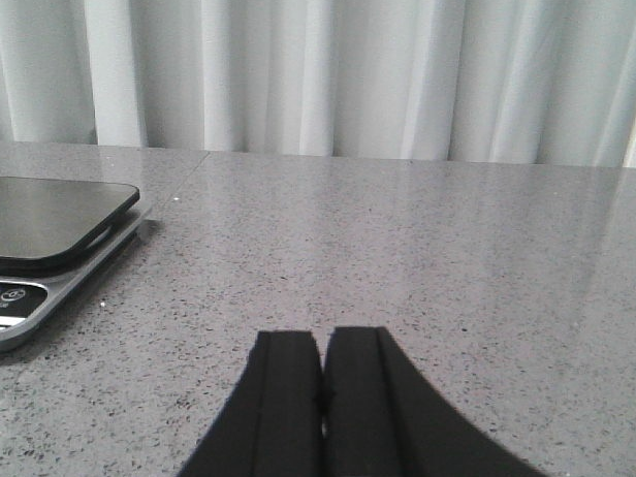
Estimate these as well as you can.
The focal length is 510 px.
Say how far point (223, 116) is from point (436, 68). (Unit: m) A rough figure will do.
0.29
From the camera's viewpoint, is point (212, 294) closer in than point (427, 210)? (yes/no)
yes
From where this photo was taken, how far away is point (436, 68)? (Unit: m) A rough figure will do.
0.66
Which of point (262, 357) and point (155, 170) is at the front, depth-wise?
point (262, 357)
Between point (223, 116) and point (285, 286), which is further from where the shot was taken?
point (223, 116)
